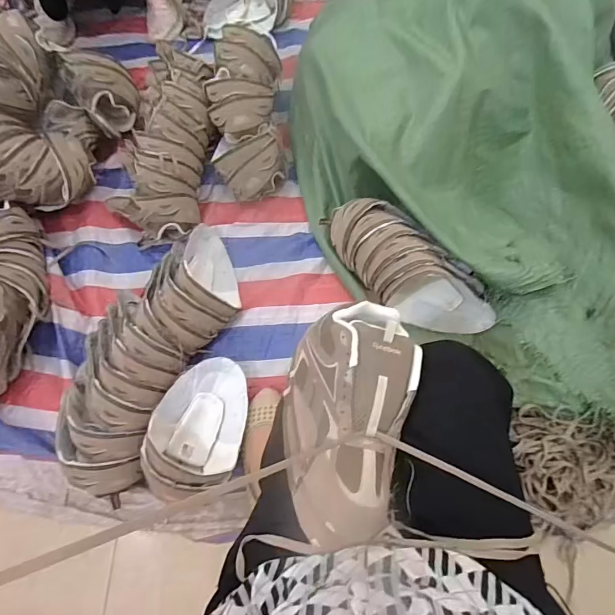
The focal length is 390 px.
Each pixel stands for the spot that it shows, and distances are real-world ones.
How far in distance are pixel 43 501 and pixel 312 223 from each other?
81.2 centimetres

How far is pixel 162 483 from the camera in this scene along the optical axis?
68.3 cm

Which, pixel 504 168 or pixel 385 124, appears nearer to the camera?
pixel 385 124

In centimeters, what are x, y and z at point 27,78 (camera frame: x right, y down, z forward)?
(-64.0, -52.3, 89.6)

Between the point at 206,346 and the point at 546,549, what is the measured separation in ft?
2.53

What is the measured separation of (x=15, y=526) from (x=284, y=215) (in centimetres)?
87.4

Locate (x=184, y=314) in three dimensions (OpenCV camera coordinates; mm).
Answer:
(-240, 15, 767)

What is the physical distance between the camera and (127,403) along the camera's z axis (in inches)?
27.63

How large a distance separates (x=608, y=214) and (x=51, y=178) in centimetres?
115.6

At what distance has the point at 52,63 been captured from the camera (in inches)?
36.45

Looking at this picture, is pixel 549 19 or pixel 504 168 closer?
pixel 549 19

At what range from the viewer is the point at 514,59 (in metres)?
0.77

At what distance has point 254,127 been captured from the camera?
3.119 ft

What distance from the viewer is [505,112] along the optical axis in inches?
31.54

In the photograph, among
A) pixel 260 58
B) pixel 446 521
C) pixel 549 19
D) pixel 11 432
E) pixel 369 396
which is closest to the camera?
pixel 369 396

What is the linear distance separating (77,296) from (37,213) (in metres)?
0.23

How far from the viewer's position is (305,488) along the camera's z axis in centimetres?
39.0

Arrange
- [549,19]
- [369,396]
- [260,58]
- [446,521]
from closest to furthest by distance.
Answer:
[369,396]
[446,521]
[549,19]
[260,58]

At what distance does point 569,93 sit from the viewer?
0.73 metres

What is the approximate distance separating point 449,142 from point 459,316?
36.5 centimetres

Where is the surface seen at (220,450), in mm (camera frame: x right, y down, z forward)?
(-165, 272, 746)

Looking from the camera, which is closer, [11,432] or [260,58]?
[11,432]

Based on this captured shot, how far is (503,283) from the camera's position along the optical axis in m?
0.78
